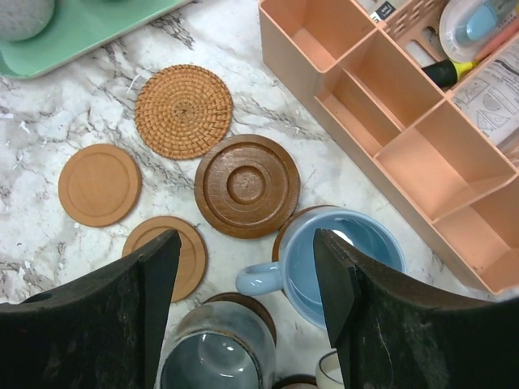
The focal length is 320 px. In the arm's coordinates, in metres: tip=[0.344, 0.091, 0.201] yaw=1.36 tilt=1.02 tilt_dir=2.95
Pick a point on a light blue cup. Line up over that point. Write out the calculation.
Light blue cup: pixel (258, 275)
Going straight down, the gripper lands at: (258, 237)
Gap right in the image ≈ 0.001 m
Gap up in the image ≈ -0.030 m
Image right, in the arm's axes = (cos(yaw), sin(yaw)) = (cos(1.36), sin(1.36)) = (0.209, 0.978)
Image up, in the arm's axes = (-sin(yaw), cos(yaw)) = (-0.978, 0.209)
Move = gap right * image right + gap up * image up = 0.001 * (0.209, 0.978) + (-0.030) * (-0.978, 0.209) = (0.030, -0.005) m
New position = tip + move = (0.344, 0.091) + (0.030, -0.005) = (0.374, 0.086) m
Distance to move = sqrt(0.030^2 + (-0.005)^2) = 0.030 m
Already lined up (within 0.02 m)? 0.030 >= 0.02, so no
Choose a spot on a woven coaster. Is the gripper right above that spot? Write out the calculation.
Woven coaster: pixel (184, 103)
Going straight down, the gripper lands at: (258, 237)
Gap right in the image ≈ -0.080 m
Gap up in the image ≈ 0.146 m
Image right, in the arm's axes = (cos(yaw), sin(yaw)) = (cos(1.36), sin(1.36)) = (0.209, 0.978)
Image up, in the arm's axes = (-sin(yaw), cos(yaw)) = (-0.978, 0.209)
Move = gap right * image right + gap up * image up = -0.080 * (0.209, 0.978) + 0.146 * (-0.978, 0.209) = (-0.160, -0.048) m
New position = tip + move = (0.344, 0.091) + (-0.160, -0.048) = (0.184, 0.043) m
Distance to move = sqrt((-0.160)^2 + (-0.048)^2) = 0.167 m
Lined up (within 0.02 m)? 0.167 >= 0.02, so no
